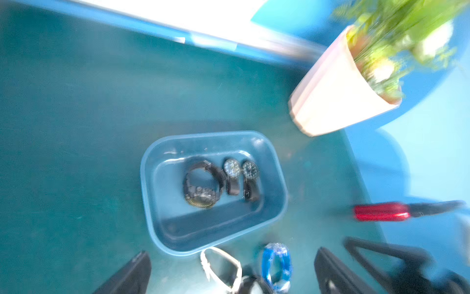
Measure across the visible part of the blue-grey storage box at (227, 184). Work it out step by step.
Physical size: about 24.0 cm
Opposite edges: (143, 202), (282, 174)
Apparent size = sqrt((282 - 143)^2 + (202 - 174)^2) = 142 px
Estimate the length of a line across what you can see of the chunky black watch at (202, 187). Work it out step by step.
Physical size: about 7.8 cm
Opposite edges: (195, 206), (212, 163)
Apparent size = sqrt((212 - 195)^2 + (206 - 163)^2) = 46 px
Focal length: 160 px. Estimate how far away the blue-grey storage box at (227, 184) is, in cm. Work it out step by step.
Distance from the camera = focal length * physical size / apparent size = 160 * 24.0 / 142 = 27.0 cm
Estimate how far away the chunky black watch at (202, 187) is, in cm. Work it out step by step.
Distance from the camera = focal length * physical size / apparent size = 160 * 7.8 / 46 = 27.1 cm
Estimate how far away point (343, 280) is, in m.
0.070
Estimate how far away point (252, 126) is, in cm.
40.3
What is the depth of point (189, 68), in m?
0.371
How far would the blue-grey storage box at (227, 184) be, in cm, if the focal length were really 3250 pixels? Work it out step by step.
Distance from the camera = focal length * physical size / apparent size = 3250 * 24.0 / 142 = 549.3 cm
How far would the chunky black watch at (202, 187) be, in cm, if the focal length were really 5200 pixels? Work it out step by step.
Distance from the camera = focal length * physical size / apparent size = 5200 * 7.8 / 46 = 881.7 cm
